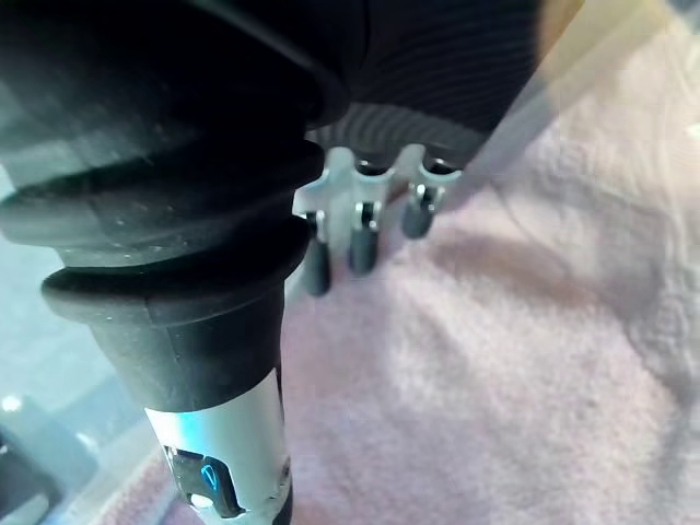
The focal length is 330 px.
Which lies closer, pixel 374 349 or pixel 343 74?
pixel 343 74

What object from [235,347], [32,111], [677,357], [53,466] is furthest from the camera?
[53,466]

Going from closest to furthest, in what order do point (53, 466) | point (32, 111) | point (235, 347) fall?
point (32, 111), point (235, 347), point (53, 466)

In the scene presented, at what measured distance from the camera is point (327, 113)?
0.204 feet

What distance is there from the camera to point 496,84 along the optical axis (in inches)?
2.72

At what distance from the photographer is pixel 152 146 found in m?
0.04

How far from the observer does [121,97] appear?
39mm

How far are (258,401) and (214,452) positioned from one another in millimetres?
13

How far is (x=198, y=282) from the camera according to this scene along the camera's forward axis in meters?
0.05

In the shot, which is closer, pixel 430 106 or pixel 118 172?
pixel 118 172

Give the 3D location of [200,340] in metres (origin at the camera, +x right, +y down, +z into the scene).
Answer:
(-0.025, 0.012, 0.060)

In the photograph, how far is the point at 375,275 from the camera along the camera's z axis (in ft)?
0.63

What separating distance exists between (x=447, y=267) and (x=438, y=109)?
0.11 metres

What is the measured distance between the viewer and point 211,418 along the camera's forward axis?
2.74 inches

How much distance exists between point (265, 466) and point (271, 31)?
89 millimetres

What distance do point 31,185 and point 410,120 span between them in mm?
80

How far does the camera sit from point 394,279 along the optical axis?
18.9cm

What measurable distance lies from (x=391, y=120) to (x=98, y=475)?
24.6 centimetres

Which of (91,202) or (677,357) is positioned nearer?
(91,202)

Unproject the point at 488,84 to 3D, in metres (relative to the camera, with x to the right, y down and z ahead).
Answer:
(0.031, -0.040, 0.069)

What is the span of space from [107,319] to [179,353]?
1.3 cm

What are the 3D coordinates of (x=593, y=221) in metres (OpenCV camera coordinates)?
(0.145, -0.031, 0.187)

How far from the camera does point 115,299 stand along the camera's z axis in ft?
0.17
